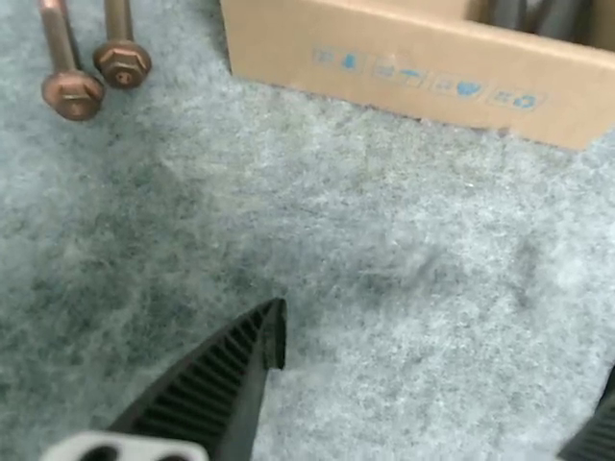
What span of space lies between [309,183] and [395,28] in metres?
0.06

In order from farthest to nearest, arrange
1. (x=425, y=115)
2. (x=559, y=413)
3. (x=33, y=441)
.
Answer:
(x=425, y=115) → (x=559, y=413) → (x=33, y=441)

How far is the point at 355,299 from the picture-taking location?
0.16 metres

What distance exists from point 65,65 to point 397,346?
16.4 centimetres

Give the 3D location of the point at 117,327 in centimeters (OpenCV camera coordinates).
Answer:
(-6.9, 3.3, 14.9)

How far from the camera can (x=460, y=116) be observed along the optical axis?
0.18 m

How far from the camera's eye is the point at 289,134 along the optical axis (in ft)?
0.58

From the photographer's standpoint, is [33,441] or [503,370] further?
[503,370]

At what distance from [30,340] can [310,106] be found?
0.438 feet

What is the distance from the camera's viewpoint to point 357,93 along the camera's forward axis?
0.17 m

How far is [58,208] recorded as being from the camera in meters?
0.16

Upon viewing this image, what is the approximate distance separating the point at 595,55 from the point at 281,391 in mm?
152

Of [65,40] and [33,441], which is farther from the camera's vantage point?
[65,40]

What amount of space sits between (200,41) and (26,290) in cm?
11.7

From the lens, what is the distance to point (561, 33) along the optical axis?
186 mm

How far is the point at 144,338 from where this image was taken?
0.486 ft

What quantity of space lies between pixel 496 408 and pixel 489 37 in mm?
126

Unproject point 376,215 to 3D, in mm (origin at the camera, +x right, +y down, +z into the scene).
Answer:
(23, -6, 170)

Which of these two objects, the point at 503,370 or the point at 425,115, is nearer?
the point at 503,370

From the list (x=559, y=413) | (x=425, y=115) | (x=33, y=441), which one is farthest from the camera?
(x=425, y=115)

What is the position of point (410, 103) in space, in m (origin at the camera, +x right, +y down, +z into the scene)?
(0.037, -0.052, 0.175)

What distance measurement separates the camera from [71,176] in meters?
0.16

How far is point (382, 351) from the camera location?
0.16 meters
